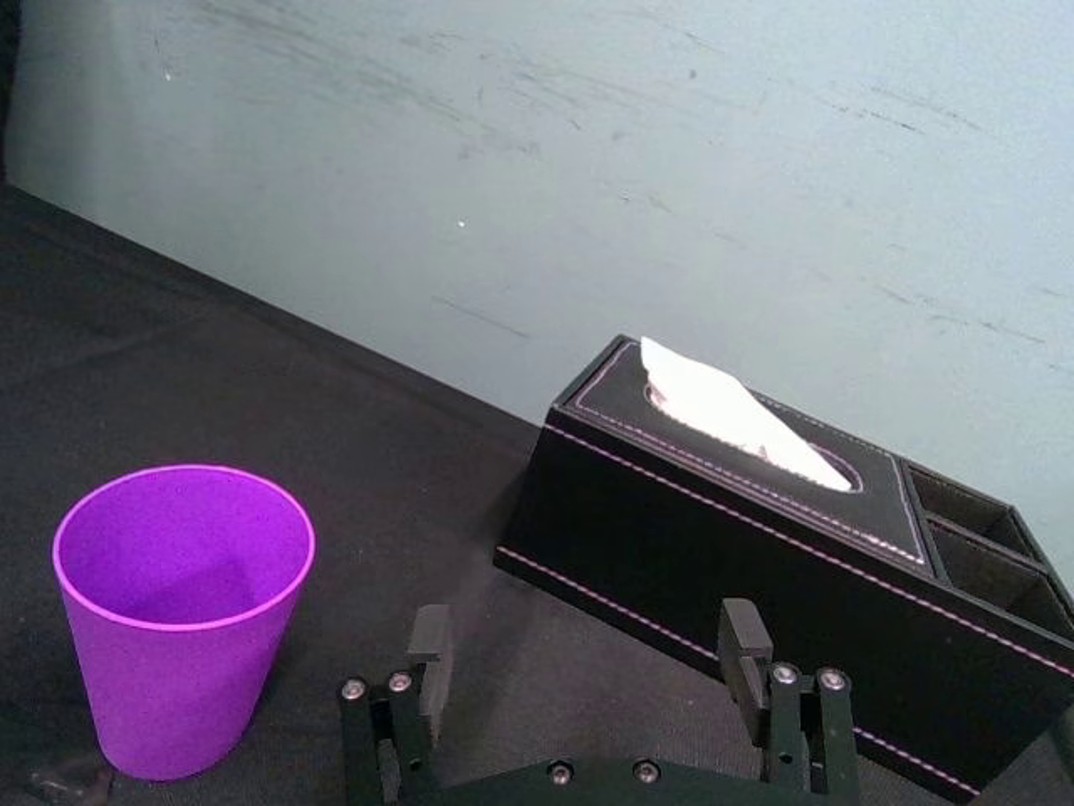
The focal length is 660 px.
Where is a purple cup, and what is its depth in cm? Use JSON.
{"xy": [180, 561], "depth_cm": 21.7}
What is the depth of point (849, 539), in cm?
27.1
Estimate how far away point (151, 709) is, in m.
0.176
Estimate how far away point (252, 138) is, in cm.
76.0
